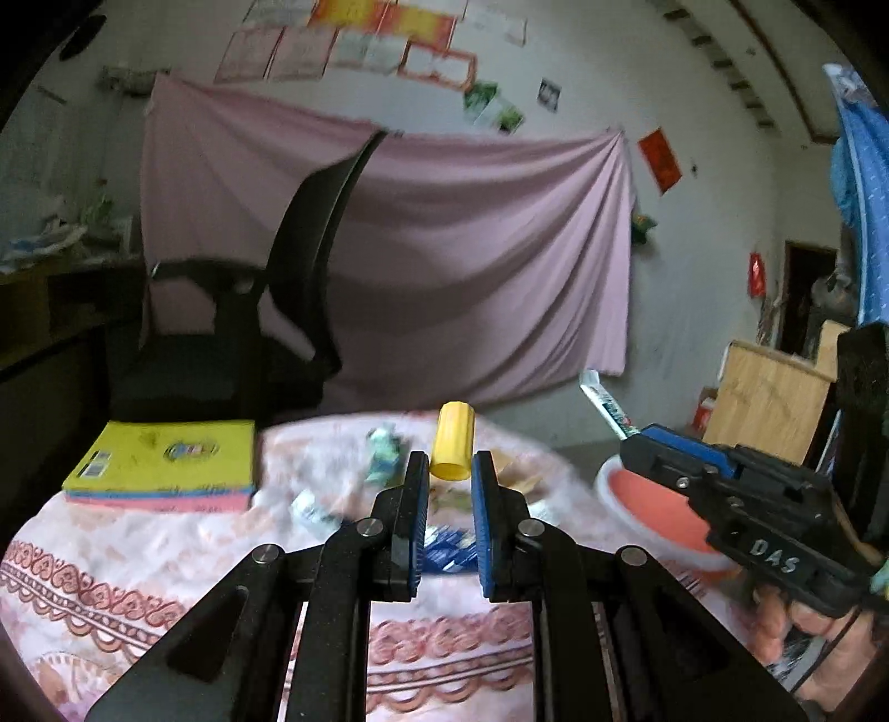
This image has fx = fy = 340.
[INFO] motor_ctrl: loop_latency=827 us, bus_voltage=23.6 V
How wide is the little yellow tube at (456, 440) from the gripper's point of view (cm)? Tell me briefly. Best guess: 1.5 cm.
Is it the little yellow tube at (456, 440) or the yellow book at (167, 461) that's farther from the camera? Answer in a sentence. The farther one is the yellow book.
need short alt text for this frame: Gripper above a patterned tablecloth with scattered wrappers
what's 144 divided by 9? 16
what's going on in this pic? A black two-jaw gripper with a small yellow cylinder at its tips is over a patterned tablecloth with books and wrappers, while a second gripper marked DAS holds a thin packet on the right.
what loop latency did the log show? The log showed a loop latency of 827 us.
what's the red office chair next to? The chair is black, not red; it's by the pink sheet.
